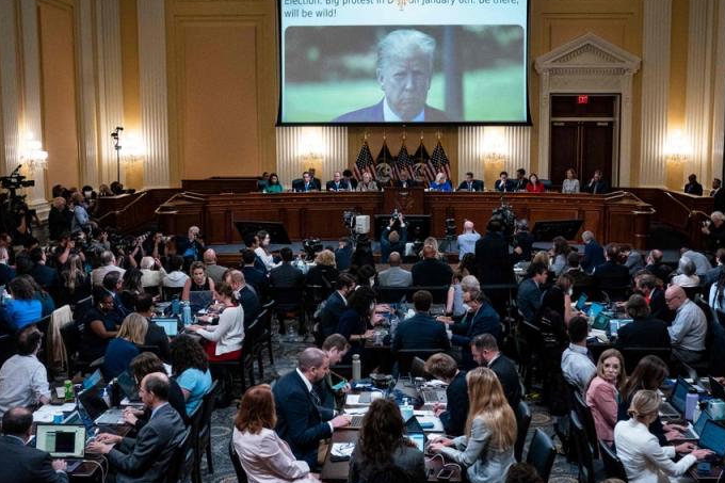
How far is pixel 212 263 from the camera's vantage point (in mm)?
11833

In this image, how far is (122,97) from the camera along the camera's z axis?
70.4ft

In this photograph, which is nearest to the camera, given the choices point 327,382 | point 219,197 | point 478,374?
point 478,374

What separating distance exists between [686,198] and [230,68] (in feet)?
34.8

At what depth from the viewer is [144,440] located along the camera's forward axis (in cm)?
564

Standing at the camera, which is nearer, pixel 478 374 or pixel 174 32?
pixel 478 374

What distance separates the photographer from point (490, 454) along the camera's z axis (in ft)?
18.1

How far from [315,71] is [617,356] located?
1559 cm

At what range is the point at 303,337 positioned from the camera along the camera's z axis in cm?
1212

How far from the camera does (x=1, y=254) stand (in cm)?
1078

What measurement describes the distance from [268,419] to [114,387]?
1.79 metres

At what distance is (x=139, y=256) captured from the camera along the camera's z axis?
43.0 feet

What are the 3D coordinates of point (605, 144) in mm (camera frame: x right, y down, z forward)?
(5725, -2291, 21388)

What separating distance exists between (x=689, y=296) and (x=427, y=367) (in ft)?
16.6

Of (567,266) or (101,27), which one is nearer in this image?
(567,266)

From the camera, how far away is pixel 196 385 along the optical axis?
6.90 meters

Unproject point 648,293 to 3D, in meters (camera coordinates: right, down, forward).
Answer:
(2.91, 0.53, 9.18)

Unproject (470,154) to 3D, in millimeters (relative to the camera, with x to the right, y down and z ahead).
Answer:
(2533, -2044, 21339)

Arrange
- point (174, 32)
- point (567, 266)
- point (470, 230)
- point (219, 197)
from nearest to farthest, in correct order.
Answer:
1. point (567, 266)
2. point (470, 230)
3. point (219, 197)
4. point (174, 32)

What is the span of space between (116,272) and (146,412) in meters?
3.55

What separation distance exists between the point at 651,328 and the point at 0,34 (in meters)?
12.7

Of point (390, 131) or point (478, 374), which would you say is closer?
point (478, 374)

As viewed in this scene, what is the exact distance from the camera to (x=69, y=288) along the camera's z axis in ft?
35.8
